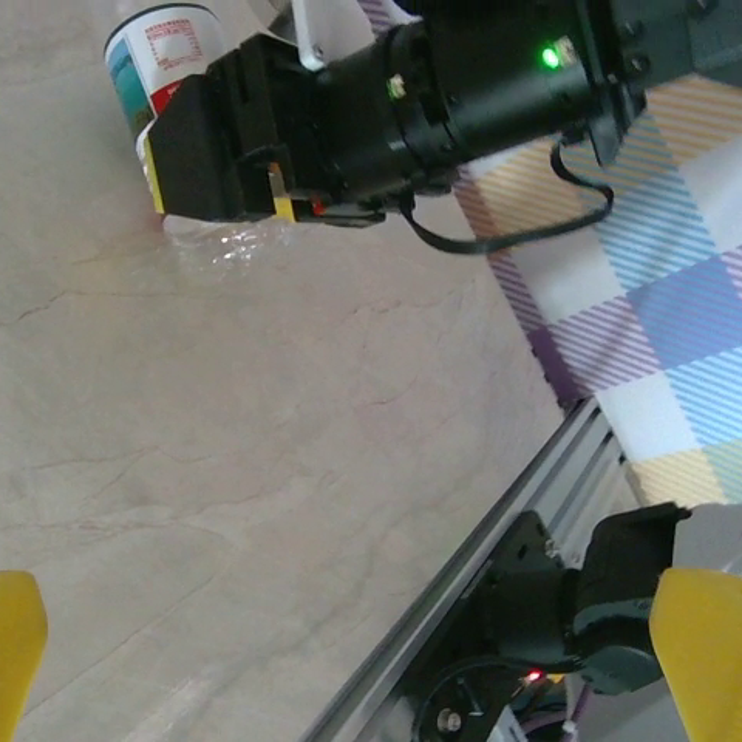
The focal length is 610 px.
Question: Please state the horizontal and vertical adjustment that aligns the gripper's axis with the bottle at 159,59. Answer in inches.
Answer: left by 3.4, up by 3.2

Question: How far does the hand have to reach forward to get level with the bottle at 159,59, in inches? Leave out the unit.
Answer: 9.9

